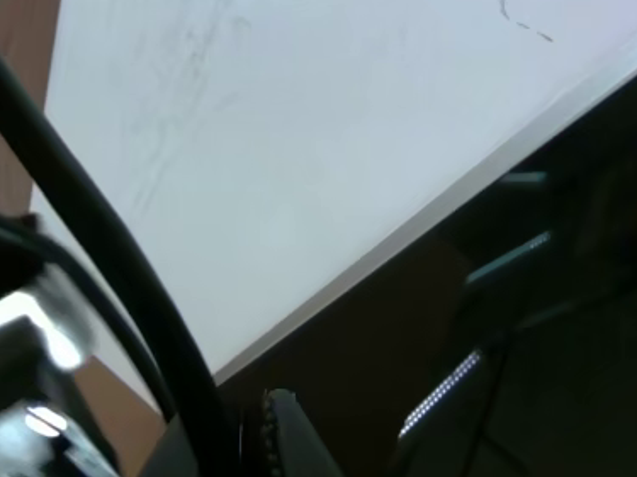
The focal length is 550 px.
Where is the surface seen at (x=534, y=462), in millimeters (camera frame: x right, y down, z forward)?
(1072, 1132, 2975)

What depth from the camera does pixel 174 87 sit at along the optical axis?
46.7cm

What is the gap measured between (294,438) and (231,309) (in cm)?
58.1

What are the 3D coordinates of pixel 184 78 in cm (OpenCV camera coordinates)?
(-11.5, -13.6, 45.6)

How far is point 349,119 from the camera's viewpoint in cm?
40.4

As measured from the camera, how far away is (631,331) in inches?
102.65

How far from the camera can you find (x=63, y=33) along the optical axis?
48.9 cm

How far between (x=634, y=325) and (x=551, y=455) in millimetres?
804

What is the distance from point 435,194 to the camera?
411mm

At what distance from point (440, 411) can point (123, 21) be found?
3.211 meters

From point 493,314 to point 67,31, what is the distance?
9.398 feet

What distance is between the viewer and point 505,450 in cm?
307.5

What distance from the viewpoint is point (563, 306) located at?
2.795 meters

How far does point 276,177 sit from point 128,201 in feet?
0.744

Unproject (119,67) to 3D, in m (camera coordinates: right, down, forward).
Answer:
(-0.183, -0.158, 0.484)

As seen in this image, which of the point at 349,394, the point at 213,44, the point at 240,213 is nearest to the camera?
the point at 213,44

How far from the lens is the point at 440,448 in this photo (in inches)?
127.94

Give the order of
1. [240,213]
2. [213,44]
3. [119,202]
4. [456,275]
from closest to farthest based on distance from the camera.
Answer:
1. [213,44]
2. [240,213]
3. [119,202]
4. [456,275]

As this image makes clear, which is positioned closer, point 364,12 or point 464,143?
point 364,12

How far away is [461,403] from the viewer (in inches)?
128.30

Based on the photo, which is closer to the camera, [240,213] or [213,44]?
[213,44]

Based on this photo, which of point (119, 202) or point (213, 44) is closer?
point (213, 44)

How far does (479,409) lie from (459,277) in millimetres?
2099
